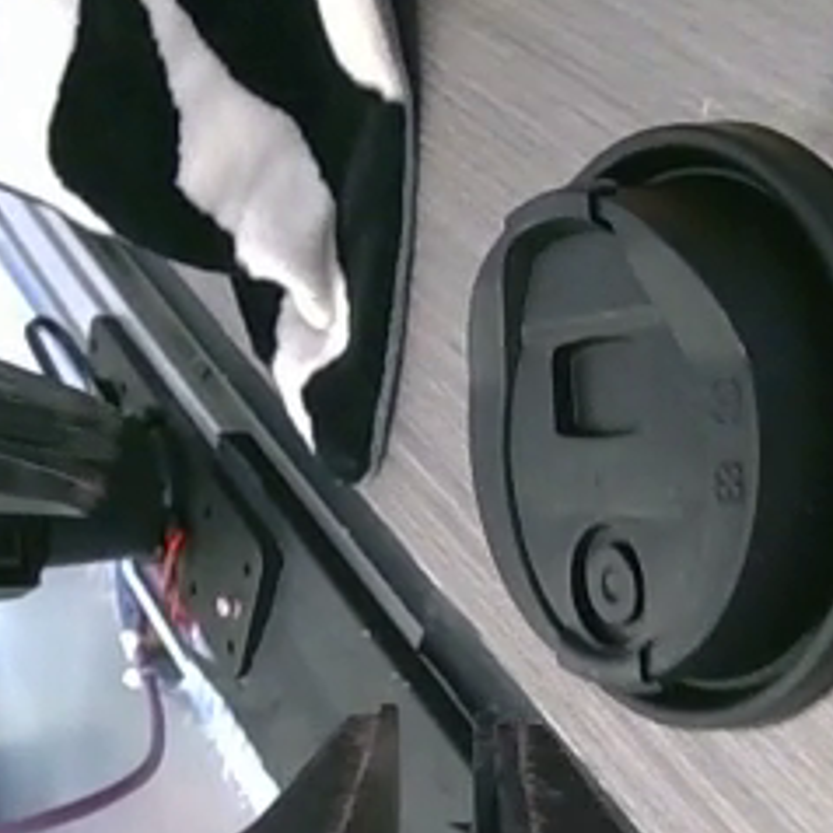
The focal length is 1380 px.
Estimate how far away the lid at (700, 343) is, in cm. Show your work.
True size ≈ 8.4 cm
Edges: (700, 127), (700, 726)
Size in the image = 726 - 127 = 599 px
Depth = focal length * true size / size in the image = 1380 * 8.4 / 599 = 19.4 cm
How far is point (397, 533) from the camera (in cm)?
46.1
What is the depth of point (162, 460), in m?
0.584
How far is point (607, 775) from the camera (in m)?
0.383
